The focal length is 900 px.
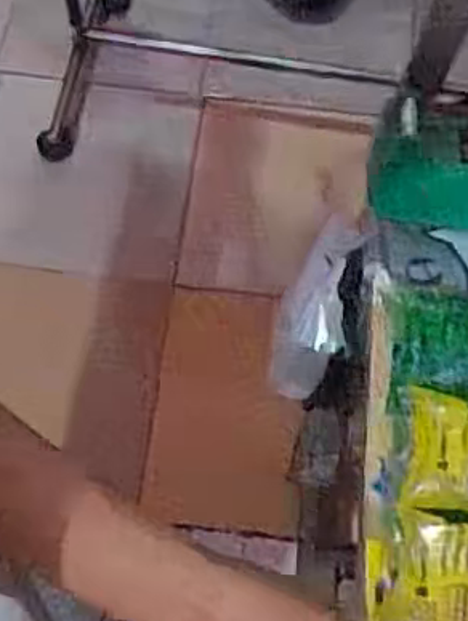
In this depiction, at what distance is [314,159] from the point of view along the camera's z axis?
5.329ft

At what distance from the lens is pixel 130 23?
1761mm

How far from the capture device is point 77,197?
174.7 centimetres

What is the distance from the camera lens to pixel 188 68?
5.239ft

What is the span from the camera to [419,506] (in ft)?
1.89

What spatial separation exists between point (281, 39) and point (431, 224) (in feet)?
3.62

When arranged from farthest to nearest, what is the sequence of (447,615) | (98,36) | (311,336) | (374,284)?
(98,36)
(311,336)
(374,284)
(447,615)

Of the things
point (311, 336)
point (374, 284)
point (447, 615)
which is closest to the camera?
point (447, 615)

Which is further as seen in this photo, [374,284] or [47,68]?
[47,68]

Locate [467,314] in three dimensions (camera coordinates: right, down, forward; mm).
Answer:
(155, 2, 602)

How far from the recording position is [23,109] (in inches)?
65.96

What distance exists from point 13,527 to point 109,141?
4.292ft

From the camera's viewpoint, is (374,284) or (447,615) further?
(374,284)

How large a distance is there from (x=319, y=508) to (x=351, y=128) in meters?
0.68

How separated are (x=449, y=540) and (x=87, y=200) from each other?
1.30 meters

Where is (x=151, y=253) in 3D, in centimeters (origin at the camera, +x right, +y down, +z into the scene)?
(-16.3, -11.3, 176.9)

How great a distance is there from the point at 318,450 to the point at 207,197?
0.65 m

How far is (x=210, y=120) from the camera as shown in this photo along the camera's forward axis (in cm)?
164.7

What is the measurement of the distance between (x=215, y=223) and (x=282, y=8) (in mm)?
431

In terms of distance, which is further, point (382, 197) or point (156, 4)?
point (156, 4)

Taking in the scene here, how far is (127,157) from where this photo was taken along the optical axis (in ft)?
5.60

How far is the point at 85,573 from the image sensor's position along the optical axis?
1.554 feet

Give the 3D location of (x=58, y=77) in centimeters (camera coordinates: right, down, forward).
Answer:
(-32.6, -43.4, 164.6)
